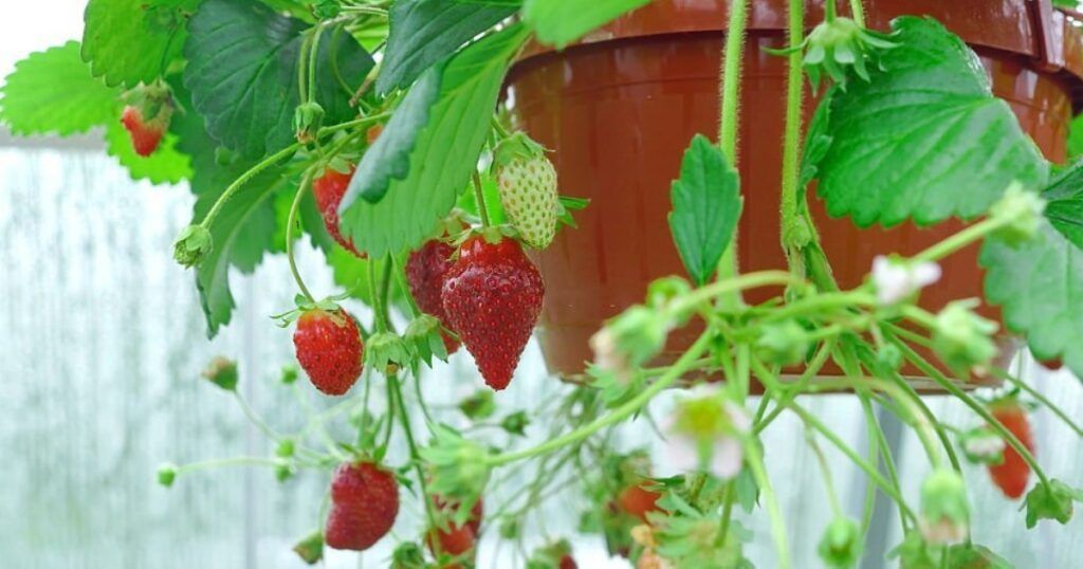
Q: Would the red ripe strawberry seen at <493, 305> make it through a 3 in-wide passage? Return a boolean.
A: True
Q: farther from camera: the small green strawberry seen at <528, 188> or the green stem seen at <615, 413>? Reply in plain English.
A: Probably the small green strawberry.
Q: Work out how long the red ripe strawberry seen at <493, 305> is. (Unit: inches) No need to be exact. Reply in plain English.
A: Best guess, 2 in.
